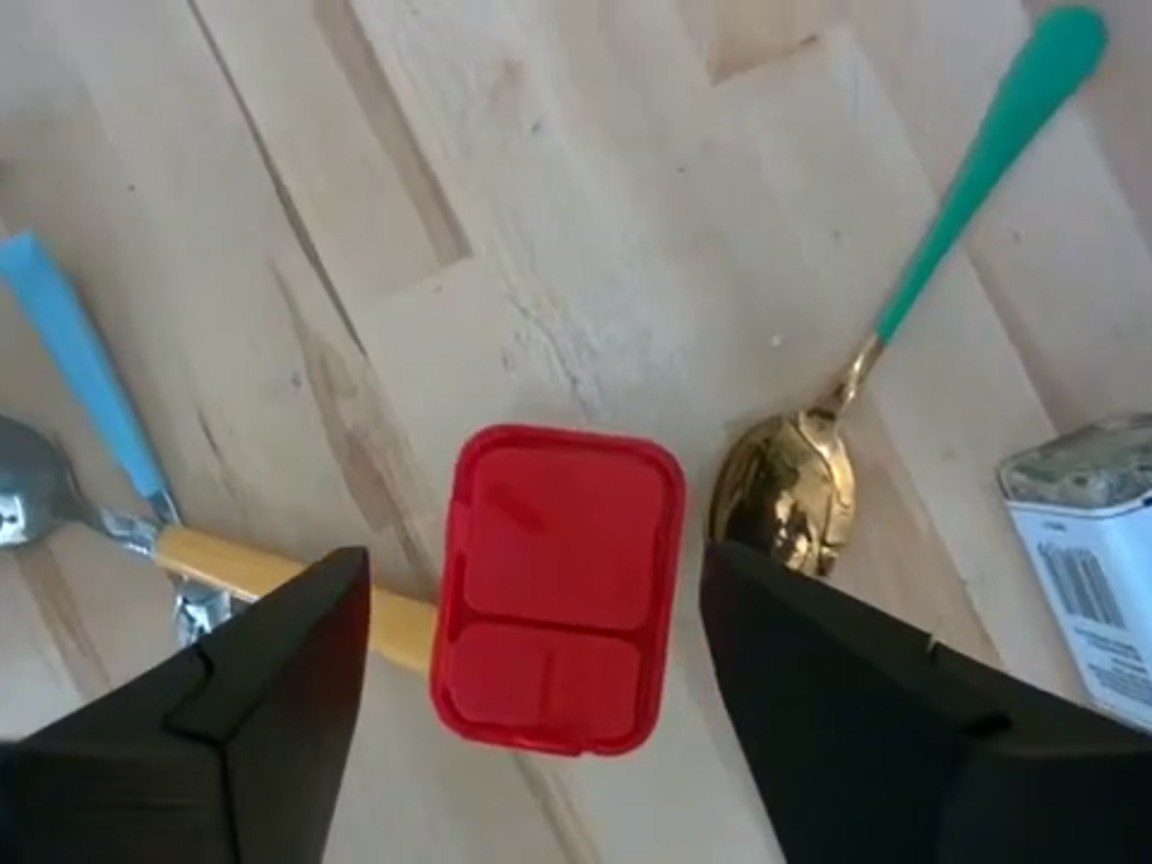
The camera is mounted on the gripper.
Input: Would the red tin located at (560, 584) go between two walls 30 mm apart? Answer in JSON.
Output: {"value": false}
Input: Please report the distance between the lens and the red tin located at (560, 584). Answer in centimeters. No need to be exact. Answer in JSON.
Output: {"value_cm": 16}
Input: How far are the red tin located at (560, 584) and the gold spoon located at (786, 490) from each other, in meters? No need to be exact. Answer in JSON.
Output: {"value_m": 0.09}
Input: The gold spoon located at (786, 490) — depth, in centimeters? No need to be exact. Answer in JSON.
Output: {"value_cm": 21}
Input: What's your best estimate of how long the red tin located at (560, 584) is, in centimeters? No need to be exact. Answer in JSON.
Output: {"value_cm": 7}
